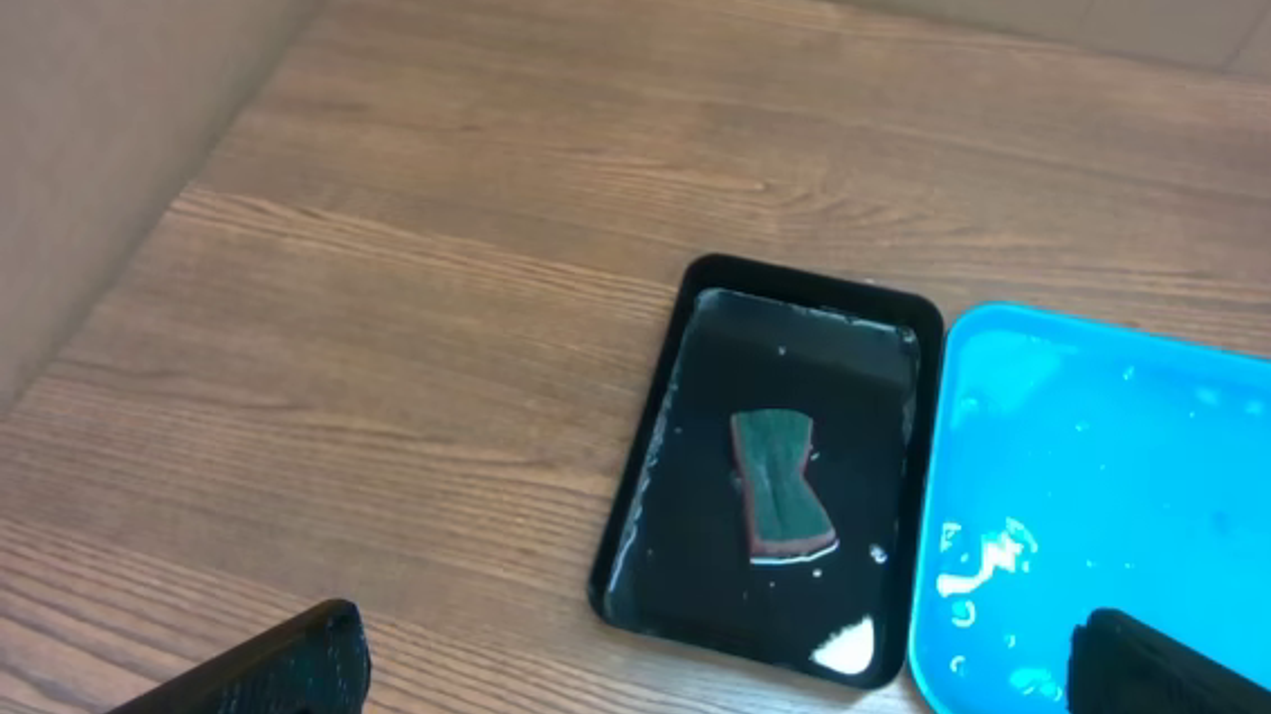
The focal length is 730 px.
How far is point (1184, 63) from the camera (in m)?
0.696
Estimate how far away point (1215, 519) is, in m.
0.484
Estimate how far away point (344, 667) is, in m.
0.091
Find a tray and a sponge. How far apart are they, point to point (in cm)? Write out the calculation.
Tray: at (1258, 517), depth ≈ 48.6 cm
Sponge: at (778, 488), depth ≈ 47.6 cm
Difference in the image plane ≈ 32.5 cm
Depth difference = 48.6 - 47.6 = 1.0 cm
Straight-line distance = √(difference in the image plane² + depth difference²) = √(32.5² + 1.0²) = 32.5 cm
